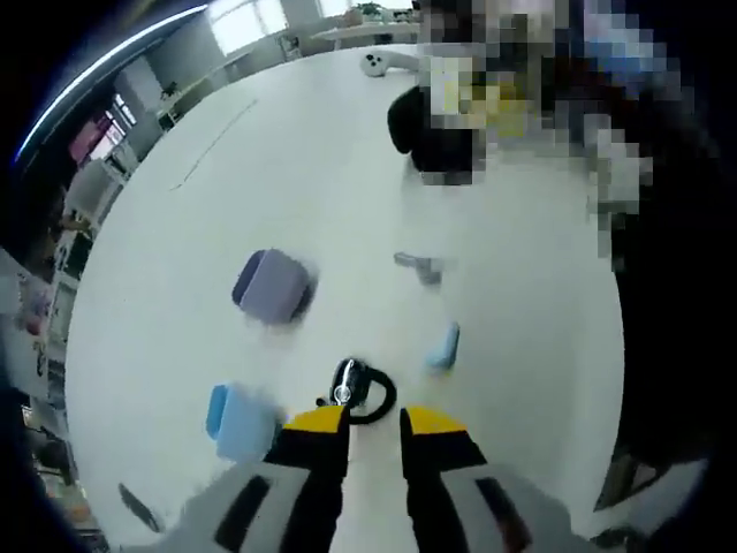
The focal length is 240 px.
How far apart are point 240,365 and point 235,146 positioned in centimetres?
34.0

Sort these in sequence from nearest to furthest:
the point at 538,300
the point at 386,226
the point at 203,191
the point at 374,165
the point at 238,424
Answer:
the point at 238,424, the point at 538,300, the point at 386,226, the point at 374,165, the point at 203,191

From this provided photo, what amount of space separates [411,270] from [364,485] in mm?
152

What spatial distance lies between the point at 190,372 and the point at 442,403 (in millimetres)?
209

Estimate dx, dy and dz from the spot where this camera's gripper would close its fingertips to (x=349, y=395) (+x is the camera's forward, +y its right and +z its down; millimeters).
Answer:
(14, -12, 13)

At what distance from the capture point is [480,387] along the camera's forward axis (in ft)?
0.440

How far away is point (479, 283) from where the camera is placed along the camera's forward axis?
15.9 centimetres

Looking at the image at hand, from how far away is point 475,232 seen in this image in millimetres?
174

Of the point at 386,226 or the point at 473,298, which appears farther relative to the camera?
the point at 386,226

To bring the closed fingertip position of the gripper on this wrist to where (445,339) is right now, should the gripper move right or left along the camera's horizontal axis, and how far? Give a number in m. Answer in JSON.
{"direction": "right", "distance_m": 0.048}

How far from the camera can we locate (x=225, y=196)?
240 mm

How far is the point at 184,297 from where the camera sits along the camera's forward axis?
0.636ft

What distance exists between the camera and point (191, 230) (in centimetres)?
22.9

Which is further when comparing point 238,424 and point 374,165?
point 374,165

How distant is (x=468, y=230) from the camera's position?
6.91 inches

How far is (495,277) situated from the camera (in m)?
0.159

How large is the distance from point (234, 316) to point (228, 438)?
99mm

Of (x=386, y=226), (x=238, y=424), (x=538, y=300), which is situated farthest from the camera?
(x=386, y=226)

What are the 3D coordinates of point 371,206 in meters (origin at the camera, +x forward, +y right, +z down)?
(0.196, -0.002, -0.072)

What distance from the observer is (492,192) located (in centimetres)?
18.7

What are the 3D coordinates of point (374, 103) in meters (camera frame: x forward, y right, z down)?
(0.277, 0.002, -0.277)

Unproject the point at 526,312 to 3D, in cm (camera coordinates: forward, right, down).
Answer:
(14.6, 10.8, 1.4)

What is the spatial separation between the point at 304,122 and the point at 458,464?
0.393m

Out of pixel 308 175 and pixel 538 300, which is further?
pixel 308 175

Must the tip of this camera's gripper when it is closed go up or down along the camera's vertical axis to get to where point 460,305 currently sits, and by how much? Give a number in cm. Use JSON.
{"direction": "up", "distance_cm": 4.1}

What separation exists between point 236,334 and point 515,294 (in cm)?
21.3

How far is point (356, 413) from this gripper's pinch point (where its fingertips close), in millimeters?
30
